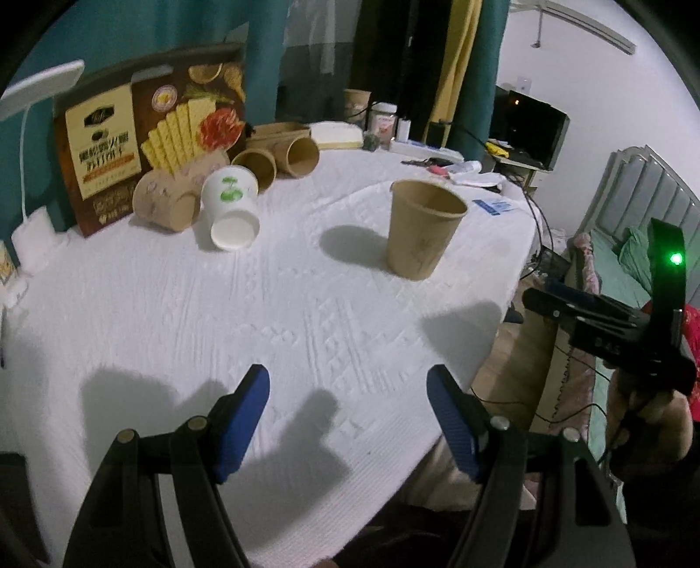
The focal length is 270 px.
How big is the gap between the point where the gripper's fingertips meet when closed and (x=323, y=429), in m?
0.059

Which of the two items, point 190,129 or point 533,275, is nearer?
point 190,129

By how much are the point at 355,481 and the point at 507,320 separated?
4.639 ft

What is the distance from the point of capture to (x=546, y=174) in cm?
128.4

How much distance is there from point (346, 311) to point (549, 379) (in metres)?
1.115

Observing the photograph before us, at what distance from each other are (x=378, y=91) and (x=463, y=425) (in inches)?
53.00

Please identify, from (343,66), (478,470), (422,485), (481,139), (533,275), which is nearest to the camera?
(478,470)

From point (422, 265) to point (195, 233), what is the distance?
27.0 centimetres

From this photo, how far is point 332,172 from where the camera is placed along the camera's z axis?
45.3cm

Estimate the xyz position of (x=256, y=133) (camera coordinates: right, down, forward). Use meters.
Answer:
(-0.203, -0.370, 0.499)

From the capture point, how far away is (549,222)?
162.1 centimetres

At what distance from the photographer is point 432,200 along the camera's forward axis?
257 millimetres

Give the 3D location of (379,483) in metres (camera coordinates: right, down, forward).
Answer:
(0.020, 0.113, 0.136)

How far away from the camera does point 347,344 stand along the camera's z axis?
0.682ft

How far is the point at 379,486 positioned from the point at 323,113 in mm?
1486

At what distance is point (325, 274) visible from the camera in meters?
0.261

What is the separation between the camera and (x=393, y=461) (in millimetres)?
147

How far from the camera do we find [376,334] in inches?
8.57

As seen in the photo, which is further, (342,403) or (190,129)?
(190,129)

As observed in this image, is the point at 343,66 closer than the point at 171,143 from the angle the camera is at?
No

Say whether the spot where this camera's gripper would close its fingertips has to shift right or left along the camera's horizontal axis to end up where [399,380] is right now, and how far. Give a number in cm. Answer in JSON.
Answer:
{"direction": "right", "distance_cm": 3.9}

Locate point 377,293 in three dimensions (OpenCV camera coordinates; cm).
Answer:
(2.9, -0.4, 25.1)

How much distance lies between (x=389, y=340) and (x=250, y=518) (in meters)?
0.167

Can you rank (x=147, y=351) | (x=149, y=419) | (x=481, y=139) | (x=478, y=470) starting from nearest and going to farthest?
(x=478, y=470) < (x=149, y=419) < (x=147, y=351) < (x=481, y=139)

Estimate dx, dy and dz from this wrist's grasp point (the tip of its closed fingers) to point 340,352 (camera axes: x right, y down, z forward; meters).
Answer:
(-0.005, 0.006, 0.072)

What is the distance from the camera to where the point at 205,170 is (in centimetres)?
32.8

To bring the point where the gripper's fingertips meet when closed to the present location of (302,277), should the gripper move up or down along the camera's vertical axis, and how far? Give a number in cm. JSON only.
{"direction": "up", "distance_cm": 5.5}
